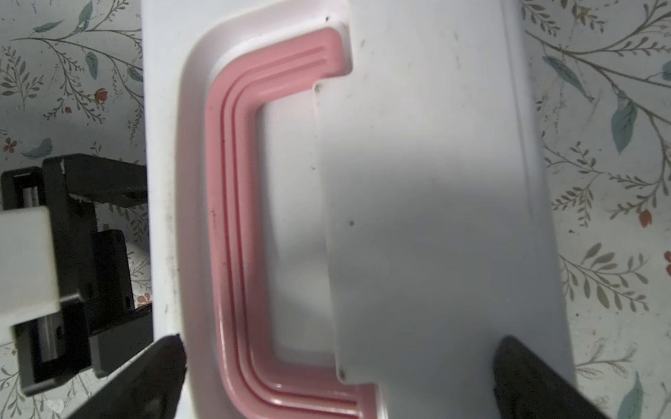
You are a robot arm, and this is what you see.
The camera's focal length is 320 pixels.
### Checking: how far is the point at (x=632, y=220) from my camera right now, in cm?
about 21.1 centimetres

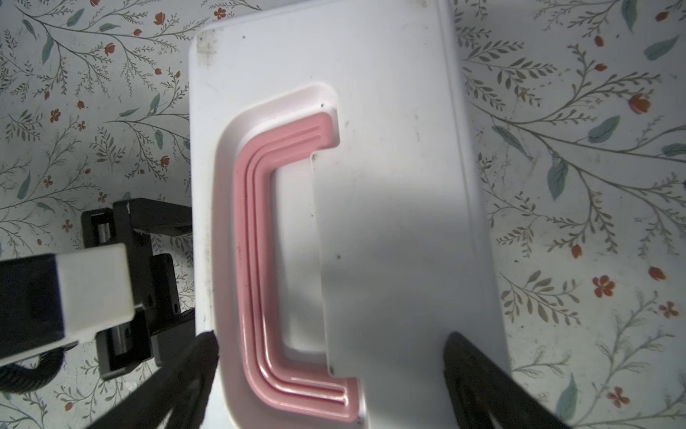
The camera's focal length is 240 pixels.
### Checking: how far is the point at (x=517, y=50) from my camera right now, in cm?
about 22.6 centimetres

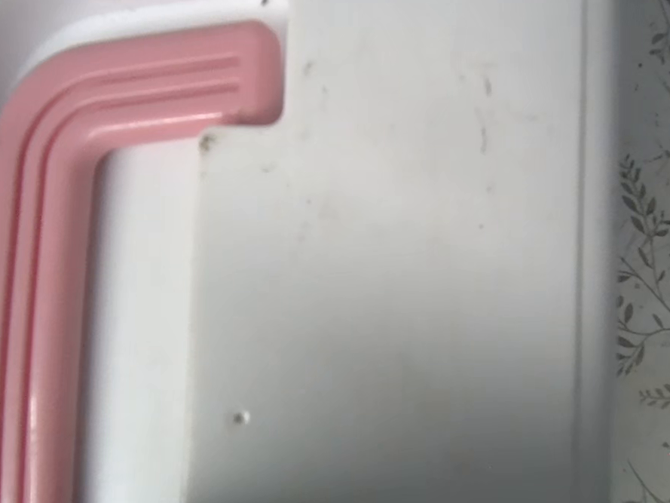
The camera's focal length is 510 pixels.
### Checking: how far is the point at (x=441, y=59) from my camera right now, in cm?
about 8.1 centimetres

